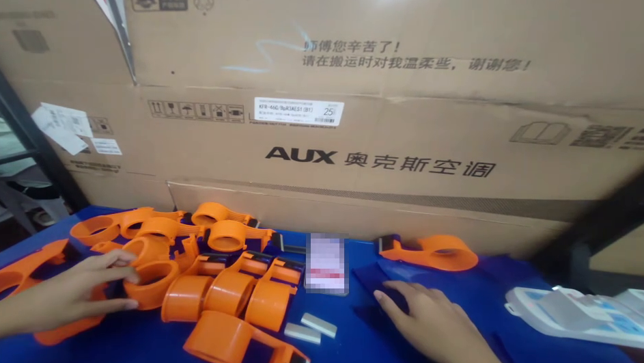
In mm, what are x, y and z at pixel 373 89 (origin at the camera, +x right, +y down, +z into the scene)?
(74, -183, 344)

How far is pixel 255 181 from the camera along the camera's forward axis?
448mm

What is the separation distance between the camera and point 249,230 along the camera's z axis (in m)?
0.465

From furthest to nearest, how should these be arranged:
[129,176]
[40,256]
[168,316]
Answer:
1. [129,176]
2. [40,256]
3. [168,316]

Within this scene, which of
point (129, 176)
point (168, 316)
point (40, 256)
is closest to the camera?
point (168, 316)

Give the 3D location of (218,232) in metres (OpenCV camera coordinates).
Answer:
(-0.213, 0.141, 0.422)

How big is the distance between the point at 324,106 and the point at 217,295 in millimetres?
409

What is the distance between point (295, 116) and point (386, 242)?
404 millimetres

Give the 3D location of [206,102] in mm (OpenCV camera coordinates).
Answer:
(-198, -180, 337)

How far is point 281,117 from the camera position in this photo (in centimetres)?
36.0

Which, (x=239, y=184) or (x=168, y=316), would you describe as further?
(x=239, y=184)

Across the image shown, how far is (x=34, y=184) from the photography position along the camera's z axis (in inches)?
32.84

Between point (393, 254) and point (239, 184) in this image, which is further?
point (393, 254)

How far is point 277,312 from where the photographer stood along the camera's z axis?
0.299 m

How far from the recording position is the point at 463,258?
0.495 m

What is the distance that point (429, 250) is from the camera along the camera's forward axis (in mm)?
499

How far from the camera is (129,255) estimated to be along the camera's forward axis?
1.013 feet

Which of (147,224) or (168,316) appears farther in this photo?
(147,224)

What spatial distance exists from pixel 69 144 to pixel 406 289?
30.35 inches

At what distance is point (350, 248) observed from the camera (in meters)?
0.514

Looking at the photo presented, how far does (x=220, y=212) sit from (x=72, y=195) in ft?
1.530

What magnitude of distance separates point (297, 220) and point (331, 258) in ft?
0.419

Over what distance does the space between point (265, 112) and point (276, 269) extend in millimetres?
374
